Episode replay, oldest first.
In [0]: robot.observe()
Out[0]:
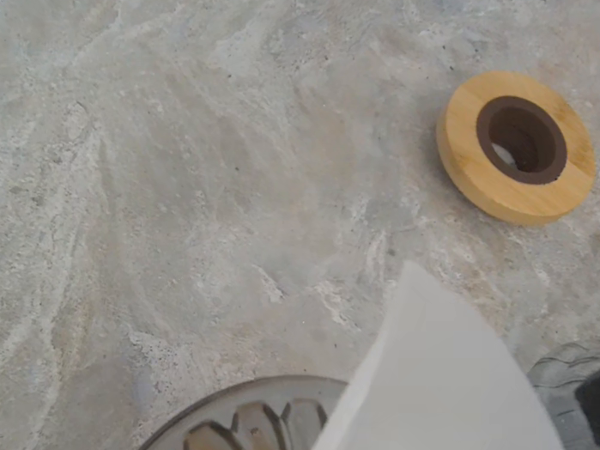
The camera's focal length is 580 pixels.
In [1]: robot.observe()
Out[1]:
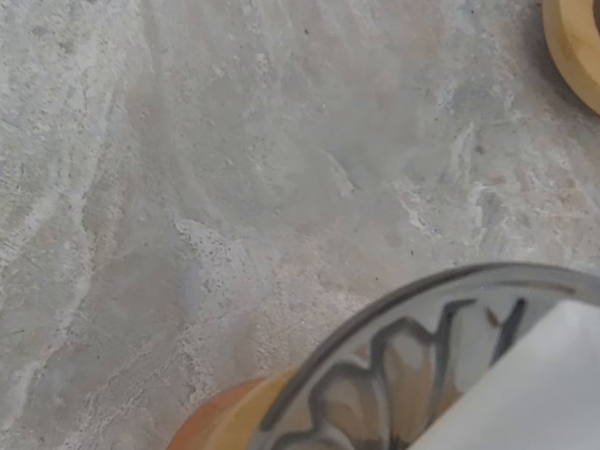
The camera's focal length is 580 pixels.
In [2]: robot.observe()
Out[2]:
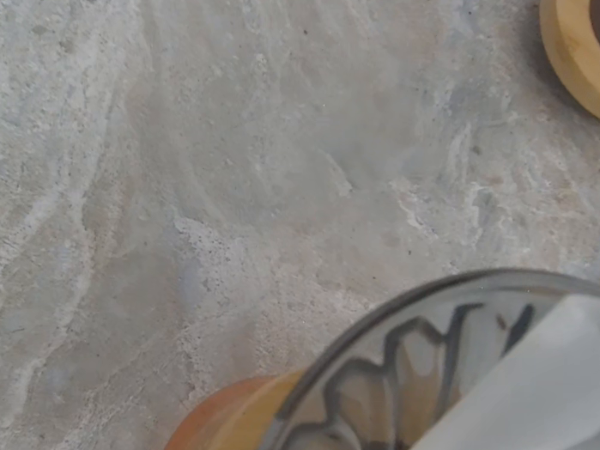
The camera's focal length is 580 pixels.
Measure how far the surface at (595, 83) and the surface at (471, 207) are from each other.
About 8.5 cm, straight-line.
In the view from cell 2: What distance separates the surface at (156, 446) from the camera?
Maybe 22.0 cm.
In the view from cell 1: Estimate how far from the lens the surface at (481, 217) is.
Depth: 30.7 cm.
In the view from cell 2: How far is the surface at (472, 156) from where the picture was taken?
32.0 cm or so.
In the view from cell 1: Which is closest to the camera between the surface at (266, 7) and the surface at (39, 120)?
The surface at (39, 120) is in front.
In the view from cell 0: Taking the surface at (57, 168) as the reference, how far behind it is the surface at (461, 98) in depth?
The surface at (461, 98) is 7.3 cm farther back.
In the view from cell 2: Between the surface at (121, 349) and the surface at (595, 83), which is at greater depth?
The surface at (595, 83) is deeper.
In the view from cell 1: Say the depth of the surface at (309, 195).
Looks like 27.8 cm.
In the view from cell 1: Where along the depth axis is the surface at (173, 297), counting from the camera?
24.0 cm.
